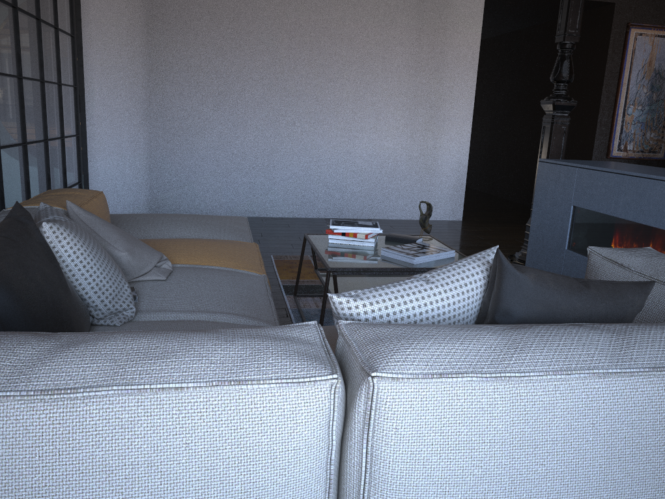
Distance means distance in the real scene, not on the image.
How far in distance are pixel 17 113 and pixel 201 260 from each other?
5.27ft

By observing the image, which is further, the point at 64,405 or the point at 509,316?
the point at 509,316

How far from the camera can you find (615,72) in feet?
21.1

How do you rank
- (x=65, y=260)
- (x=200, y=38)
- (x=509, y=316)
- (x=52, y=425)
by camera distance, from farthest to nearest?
(x=200, y=38)
(x=65, y=260)
(x=509, y=316)
(x=52, y=425)

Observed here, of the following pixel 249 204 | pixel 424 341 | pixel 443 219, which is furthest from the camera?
pixel 443 219

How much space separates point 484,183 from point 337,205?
399cm

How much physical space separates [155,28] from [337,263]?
156 inches

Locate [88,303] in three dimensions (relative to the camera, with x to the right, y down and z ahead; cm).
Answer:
(-74, 16, 175)

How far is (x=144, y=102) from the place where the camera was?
562cm

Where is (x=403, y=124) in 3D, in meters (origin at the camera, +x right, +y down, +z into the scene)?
(0.75, -1.33, 6.14)

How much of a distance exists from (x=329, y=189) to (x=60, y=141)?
2.77m

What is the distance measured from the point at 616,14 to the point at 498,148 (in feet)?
9.26

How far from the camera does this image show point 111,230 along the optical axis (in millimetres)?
2164

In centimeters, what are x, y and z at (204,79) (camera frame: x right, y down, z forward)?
(-126, -166, 568)

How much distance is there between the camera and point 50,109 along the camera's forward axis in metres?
3.91

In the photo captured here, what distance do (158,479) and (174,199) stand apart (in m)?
5.24

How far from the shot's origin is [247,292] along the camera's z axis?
2216 millimetres

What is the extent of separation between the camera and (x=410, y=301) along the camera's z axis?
127cm

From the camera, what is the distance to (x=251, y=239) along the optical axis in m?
3.37

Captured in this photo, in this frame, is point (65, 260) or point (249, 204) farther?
point (249, 204)

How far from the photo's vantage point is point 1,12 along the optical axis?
3.04 meters

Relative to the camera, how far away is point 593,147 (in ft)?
21.7

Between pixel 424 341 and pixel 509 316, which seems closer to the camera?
pixel 424 341
